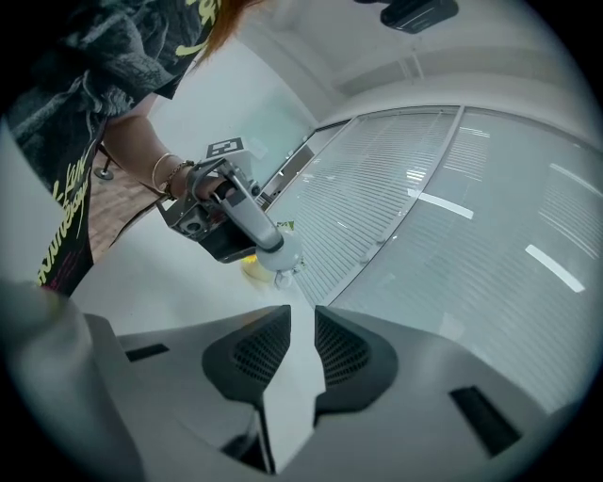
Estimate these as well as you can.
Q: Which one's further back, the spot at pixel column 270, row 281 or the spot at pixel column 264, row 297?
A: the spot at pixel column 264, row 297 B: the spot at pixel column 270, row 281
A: B
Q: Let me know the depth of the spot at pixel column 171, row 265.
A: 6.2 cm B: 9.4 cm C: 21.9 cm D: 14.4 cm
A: C
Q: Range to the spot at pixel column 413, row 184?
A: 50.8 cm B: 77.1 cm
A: A
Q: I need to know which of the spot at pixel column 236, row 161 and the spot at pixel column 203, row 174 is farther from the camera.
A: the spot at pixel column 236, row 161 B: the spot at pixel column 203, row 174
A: A
